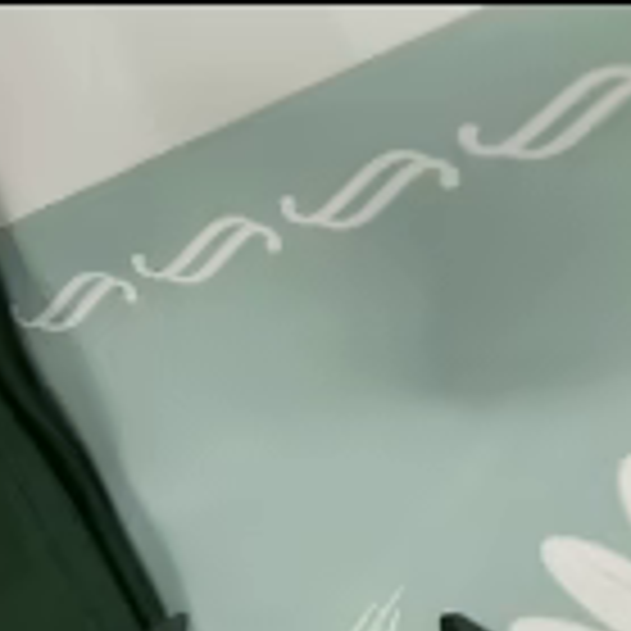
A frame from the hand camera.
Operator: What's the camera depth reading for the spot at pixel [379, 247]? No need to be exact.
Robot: 194 mm
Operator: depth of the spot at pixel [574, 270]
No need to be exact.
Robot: 179 mm
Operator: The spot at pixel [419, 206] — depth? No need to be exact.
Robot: 187 mm
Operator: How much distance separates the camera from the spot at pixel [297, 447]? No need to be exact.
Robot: 218 mm
